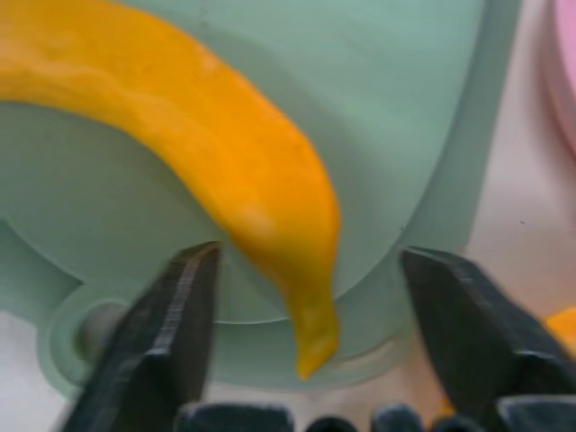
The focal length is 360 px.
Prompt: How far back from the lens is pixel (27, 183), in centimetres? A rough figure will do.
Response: 11 centimeters

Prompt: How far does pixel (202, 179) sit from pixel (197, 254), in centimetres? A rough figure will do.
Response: 2 centimeters

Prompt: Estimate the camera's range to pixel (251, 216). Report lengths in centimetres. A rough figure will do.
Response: 9 centimeters

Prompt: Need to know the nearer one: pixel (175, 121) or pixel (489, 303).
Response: pixel (489, 303)

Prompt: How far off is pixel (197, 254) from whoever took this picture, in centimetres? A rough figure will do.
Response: 9 centimeters

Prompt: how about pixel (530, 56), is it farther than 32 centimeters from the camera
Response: no

